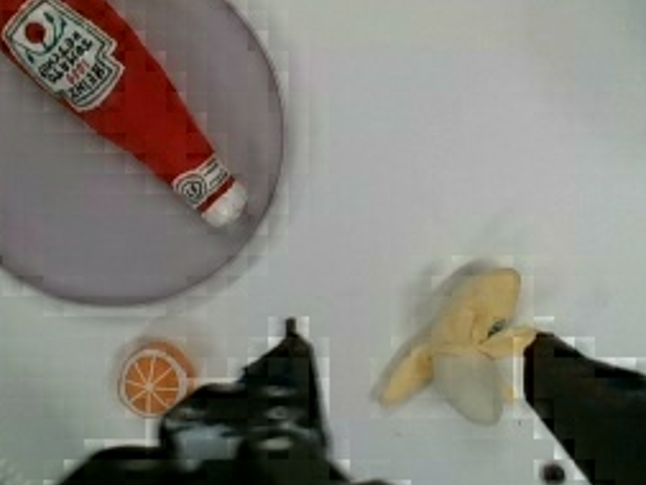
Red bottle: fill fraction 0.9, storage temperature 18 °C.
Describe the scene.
A red bottle with a white cap lies on a round greyish-purple surface at the upper left of a pale tabletop. Below it is a small orange citrus slice, and a yellow and white peeled banana toy lies to the right. Dark gripper fingers reach in from the bottom and the right edge.
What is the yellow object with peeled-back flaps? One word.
Banana
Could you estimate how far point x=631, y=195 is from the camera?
57.2 cm
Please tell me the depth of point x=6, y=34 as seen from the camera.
47.1 cm
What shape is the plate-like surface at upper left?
Round
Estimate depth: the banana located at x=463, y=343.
54.9 cm
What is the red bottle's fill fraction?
0.9
